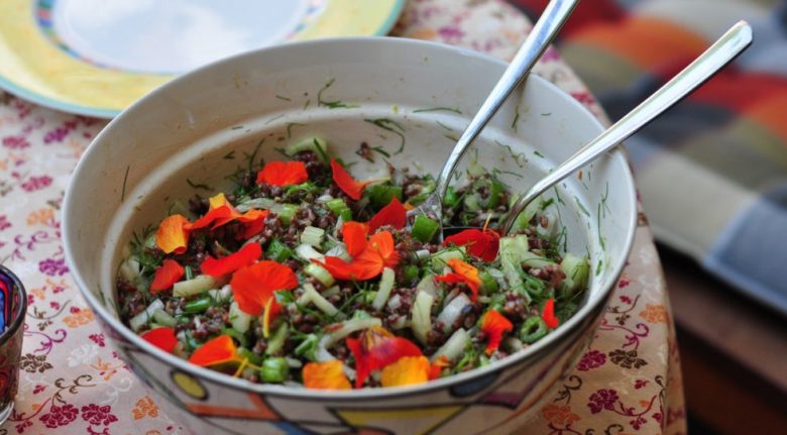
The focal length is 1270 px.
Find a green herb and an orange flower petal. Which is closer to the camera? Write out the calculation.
Green herb: pixel (439, 110), depth ~ 65.1 cm
Orange flower petal: pixel (377, 351), depth ~ 51.5 cm
Compare the depths: 51.5 < 65.1
Answer: orange flower petal
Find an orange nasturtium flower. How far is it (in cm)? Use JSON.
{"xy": [364, 259], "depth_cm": 56.8}
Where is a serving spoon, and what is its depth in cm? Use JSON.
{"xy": [637, 115], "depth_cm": 55.3}
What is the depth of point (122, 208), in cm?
59.6
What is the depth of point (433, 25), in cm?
81.8
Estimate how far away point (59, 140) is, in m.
0.733
